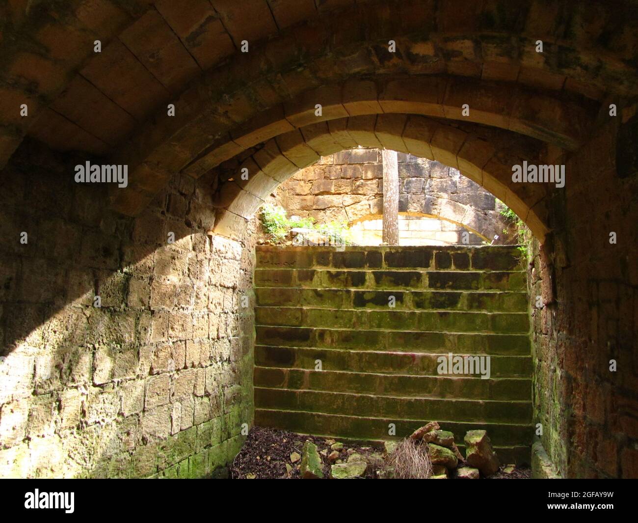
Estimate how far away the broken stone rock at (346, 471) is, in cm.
369.9
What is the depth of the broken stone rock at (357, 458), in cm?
390.2
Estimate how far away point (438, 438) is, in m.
3.797
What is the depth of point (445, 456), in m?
3.607
